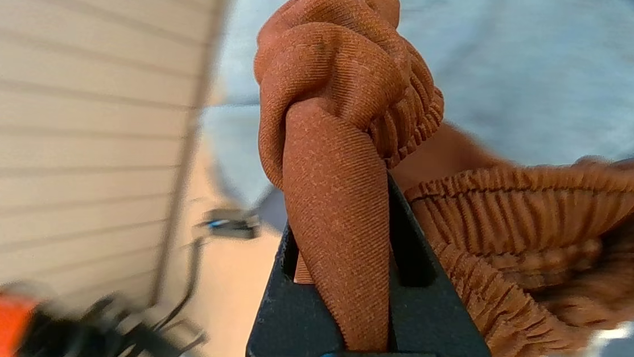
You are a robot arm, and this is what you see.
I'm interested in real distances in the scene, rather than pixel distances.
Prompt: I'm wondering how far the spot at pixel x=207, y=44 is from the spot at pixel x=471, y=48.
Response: Roughly 101.0 cm.

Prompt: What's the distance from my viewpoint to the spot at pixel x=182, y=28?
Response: The depth is 110.2 cm.

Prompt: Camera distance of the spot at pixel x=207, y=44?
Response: 118.9 cm from the camera.

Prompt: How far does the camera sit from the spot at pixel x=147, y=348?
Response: Its depth is about 57.9 cm.

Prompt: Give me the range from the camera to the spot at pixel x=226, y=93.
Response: The spot at pixel x=226, y=93 sits about 59.9 cm away.

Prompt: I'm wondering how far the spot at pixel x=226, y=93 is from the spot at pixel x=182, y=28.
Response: Somewhere around 65.0 cm.

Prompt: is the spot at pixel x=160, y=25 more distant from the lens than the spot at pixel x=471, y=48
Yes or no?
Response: yes

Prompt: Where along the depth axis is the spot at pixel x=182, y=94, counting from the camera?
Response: Approximately 124.3 cm.

